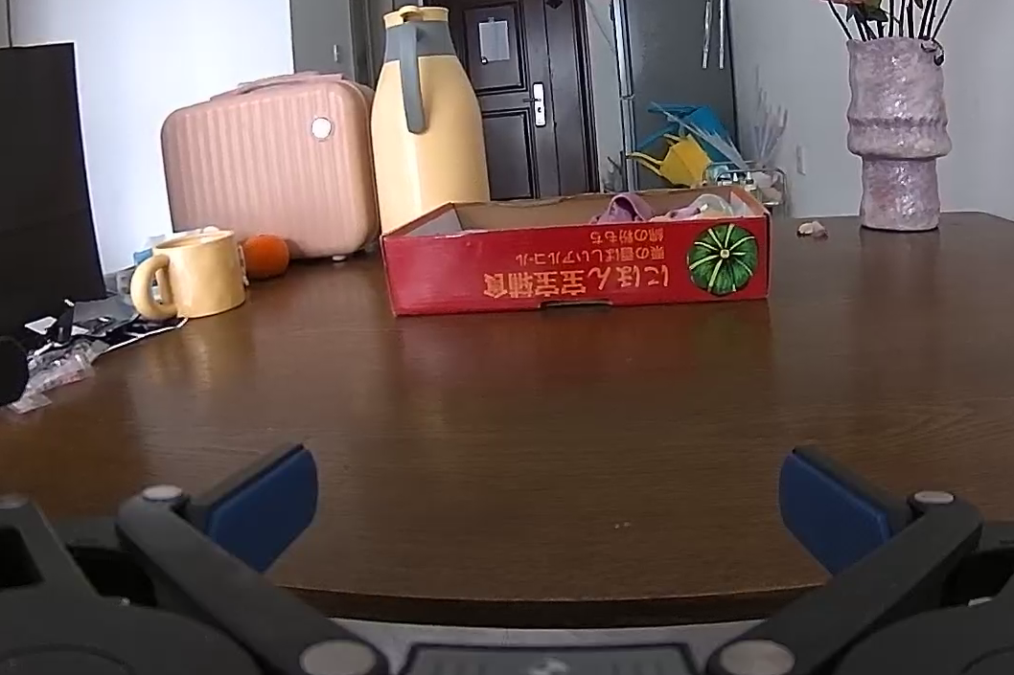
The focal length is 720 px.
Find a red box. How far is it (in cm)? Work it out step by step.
Location: (579, 267)
Edge pixels: (382, 256), (771, 237)
Span in the image = sqrt((771 - 382)^2 + (256 - 237)^2) = 389 px
Actual span: about 32.7 cm
Distance = focal length * actual span / span in the image = 720 * 32.7 / 389 = 60.5 cm
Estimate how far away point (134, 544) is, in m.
0.075
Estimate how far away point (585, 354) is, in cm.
48.7
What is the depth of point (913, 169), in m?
0.798
